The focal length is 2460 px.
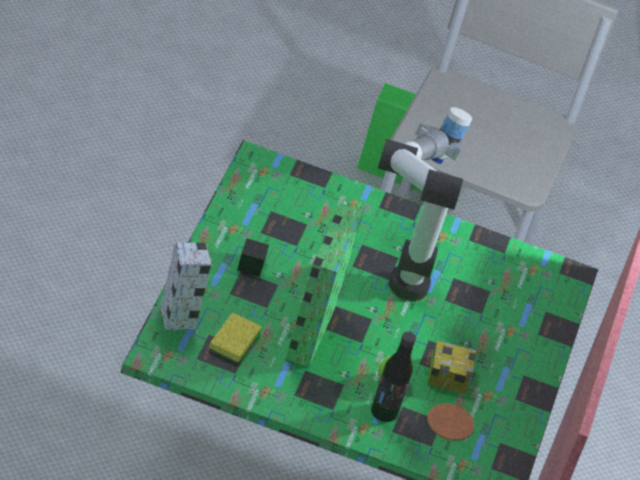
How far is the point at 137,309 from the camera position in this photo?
651.3 centimetres

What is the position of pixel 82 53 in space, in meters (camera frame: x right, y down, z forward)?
(-0.699, -0.549, 7.233)

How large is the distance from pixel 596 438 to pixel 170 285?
1723 millimetres

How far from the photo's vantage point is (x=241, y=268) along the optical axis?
5440mm

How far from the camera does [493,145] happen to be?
21.595 feet

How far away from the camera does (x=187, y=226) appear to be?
267.18 inches

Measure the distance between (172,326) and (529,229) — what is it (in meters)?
1.966

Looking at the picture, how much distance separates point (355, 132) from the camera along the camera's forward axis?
7.229 m

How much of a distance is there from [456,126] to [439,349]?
612mm

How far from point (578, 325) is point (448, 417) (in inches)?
18.45

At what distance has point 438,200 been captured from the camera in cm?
520.4

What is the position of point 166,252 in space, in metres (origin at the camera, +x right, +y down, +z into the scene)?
(-0.418, 0.034, 6.694)

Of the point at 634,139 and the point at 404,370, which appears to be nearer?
the point at 404,370

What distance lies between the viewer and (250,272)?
17.854ft

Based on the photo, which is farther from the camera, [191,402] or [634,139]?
[634,139]

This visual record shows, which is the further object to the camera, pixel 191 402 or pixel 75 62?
pixel 75 62

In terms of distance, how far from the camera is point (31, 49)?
719.8cm
